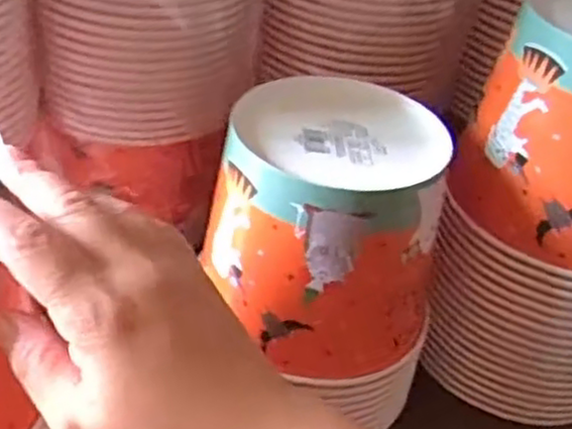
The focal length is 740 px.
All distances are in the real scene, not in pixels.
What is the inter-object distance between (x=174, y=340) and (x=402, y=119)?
0.261 m

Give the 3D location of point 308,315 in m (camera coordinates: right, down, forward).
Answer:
(0.012, 0.058, 0.433)

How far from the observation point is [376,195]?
40.0 cm

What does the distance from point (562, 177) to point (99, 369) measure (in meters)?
0.302

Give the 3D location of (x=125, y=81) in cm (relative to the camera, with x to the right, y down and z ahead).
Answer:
(-11.2, -9.3, 50.6)

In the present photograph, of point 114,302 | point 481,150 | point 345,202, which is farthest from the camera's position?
point 481,150

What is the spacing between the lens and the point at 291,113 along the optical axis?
461 millimetres

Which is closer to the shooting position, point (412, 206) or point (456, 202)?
point (412, 206)

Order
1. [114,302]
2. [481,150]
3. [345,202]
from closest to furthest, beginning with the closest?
[114,302] → [345,202] → [481,150]

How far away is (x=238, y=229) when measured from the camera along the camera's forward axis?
0.434 meters

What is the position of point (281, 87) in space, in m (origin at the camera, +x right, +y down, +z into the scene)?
(-0.003, -0.081, 0.468)

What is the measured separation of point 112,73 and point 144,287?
0.282m

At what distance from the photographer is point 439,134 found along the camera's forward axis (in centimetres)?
45.1

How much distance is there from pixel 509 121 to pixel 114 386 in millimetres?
303

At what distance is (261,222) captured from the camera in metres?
0.418

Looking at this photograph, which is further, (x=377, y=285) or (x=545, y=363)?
(x=545, y=363)

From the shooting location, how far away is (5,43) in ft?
1.491

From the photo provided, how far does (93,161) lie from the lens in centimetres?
53.8

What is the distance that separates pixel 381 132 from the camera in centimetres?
46.0

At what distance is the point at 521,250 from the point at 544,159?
6.3 centimetres

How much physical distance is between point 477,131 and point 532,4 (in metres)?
0.085

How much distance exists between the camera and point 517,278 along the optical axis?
484 millimetres

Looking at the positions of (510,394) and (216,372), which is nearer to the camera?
(216,372)
